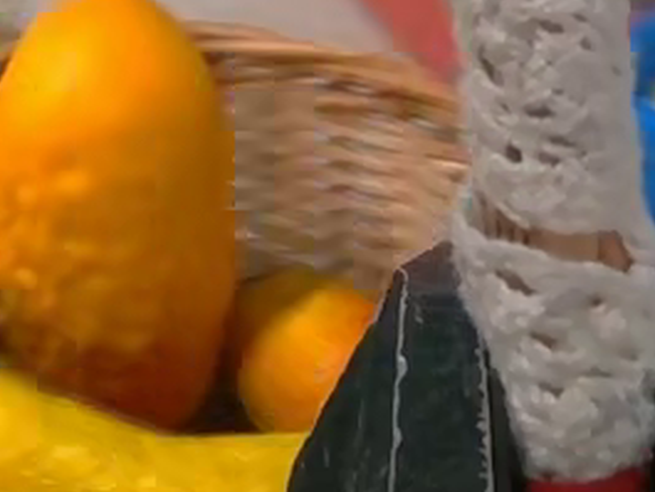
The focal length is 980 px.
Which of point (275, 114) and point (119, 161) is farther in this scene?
point (275, 114)

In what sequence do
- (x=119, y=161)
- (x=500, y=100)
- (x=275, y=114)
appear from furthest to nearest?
1. (x=275, y=114)
2. (x=119, y=161)
3. (x=500, y=100)

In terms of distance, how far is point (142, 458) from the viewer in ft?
0.539

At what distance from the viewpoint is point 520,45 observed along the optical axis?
0.061 meters

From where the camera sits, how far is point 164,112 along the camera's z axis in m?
0.181

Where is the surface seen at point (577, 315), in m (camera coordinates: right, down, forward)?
(0.017, 0.005, 0.064)

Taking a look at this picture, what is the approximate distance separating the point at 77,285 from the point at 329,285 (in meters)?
0.052

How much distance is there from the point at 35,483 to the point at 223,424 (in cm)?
5.7

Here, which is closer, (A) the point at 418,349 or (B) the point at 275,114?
(A) the point at 418,349

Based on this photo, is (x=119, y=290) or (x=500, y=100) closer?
(x=500, y=100)

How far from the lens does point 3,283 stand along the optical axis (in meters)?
0.204

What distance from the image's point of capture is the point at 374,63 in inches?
9.58

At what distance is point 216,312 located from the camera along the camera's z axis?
0.679 feet

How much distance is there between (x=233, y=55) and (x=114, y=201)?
8.3cm

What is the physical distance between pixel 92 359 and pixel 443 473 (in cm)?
15.5

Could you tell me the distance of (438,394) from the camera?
2.61 inches

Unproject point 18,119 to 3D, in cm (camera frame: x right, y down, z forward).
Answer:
(-5.3, -2.2, 17.8)

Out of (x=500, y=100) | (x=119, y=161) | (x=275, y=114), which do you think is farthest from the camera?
(x=275, y=114)

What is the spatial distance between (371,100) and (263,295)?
6.0cm

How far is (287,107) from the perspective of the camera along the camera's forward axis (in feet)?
0.846

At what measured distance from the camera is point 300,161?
258 mm

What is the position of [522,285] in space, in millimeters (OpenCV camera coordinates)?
(13, 3, 65)

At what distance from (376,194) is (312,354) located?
58 mm
